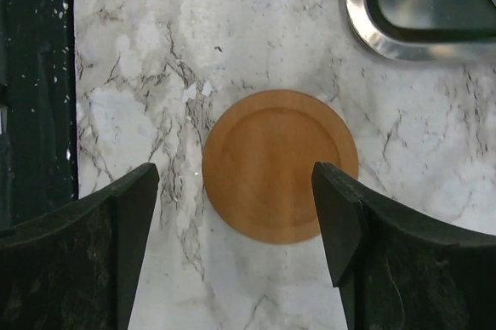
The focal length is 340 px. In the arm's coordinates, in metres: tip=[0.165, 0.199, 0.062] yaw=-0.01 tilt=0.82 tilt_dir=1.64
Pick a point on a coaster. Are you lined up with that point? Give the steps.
Coaster: at (264, 146)
Going straight down, the gripper lands at: (244, 153)
Gap right in the image ~ 0.012 m
Gap up in the image ~ 0.004 m
Image right, in the arm's axes = (cos(yaw), sin(yaw)) = (cos(-0.01), sin(-0.01)) = (1.000, -0.010)
Image up, in the arm's axes = (-sin(yaw), cos(yaw)) = (0.010, 1.000)
Move = gap right * image right + gap up * image up = 0.012 * (1.000, -0.010) + 0.004 * (0.010, 1.000) = (0.012, 0.004) m
New position = tip + move = (0.165, 0.199) + (0.012, 0.004) = (0.177, 0.203) m
Length of the move = sqrt(0.012**2 + 0.004**2) = 0.013 m
Lined up (within 0.02 m)? 0.013 < 0.02, so yes
